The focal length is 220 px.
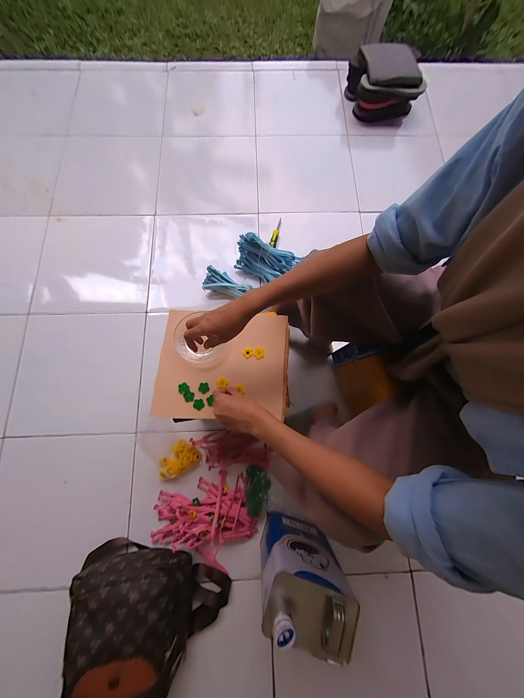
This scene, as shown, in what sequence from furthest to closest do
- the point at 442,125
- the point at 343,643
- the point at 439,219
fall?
the point at 442,125 > the point at 343,643 > the point at 439,219

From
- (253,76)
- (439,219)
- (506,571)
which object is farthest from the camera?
(253,76)

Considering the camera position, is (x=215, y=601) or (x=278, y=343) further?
(x=215, y=601)

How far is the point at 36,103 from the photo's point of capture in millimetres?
978

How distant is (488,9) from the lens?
1.12 metres

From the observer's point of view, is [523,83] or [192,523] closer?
[192,523]

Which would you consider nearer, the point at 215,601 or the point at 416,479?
the point at 416,479

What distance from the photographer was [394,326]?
0.40m

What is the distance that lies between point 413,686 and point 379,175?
74.18 inches

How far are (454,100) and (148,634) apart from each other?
2.13 m

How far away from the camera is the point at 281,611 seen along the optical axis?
40.8 centimetres

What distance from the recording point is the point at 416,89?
2.752ft

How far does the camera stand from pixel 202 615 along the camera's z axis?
22.58 inches

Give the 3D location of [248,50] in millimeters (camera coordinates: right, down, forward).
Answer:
(-77, -1708, 1285)

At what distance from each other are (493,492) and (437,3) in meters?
2.27

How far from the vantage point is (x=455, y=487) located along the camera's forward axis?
206 mm

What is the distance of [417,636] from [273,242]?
4.473 ft

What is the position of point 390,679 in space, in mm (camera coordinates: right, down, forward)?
(369, 948, 644)

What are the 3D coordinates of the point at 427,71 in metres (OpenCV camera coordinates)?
(0.715, -1.204, 0.974)

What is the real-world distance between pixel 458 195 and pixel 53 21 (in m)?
2.46

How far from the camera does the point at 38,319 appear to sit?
2.421ft

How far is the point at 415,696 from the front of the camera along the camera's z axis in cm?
61.4

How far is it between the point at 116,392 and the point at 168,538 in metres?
0.49
